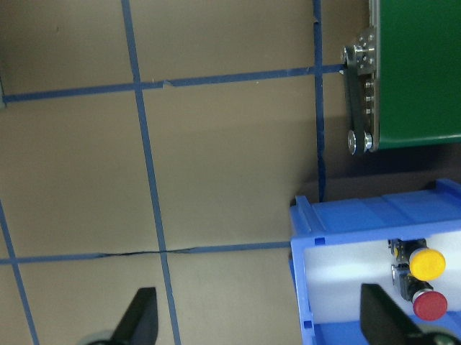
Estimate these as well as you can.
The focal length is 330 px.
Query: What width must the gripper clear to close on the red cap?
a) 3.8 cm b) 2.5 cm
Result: a)
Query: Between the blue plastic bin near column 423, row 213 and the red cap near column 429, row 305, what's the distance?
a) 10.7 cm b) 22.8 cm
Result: a)
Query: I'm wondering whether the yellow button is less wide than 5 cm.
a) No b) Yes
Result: b)
